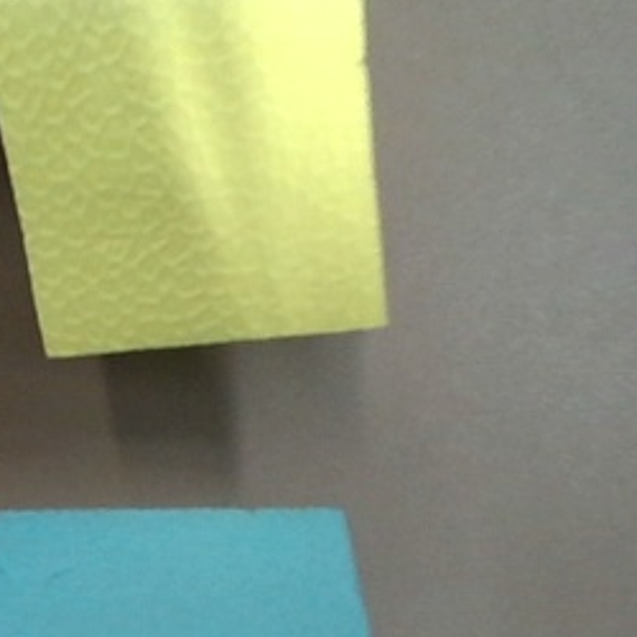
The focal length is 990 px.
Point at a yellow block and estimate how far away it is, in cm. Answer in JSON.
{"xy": [179, 100], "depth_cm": 15.2}
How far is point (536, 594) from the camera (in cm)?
25.5
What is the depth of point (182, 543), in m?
0.154
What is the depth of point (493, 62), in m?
0.203
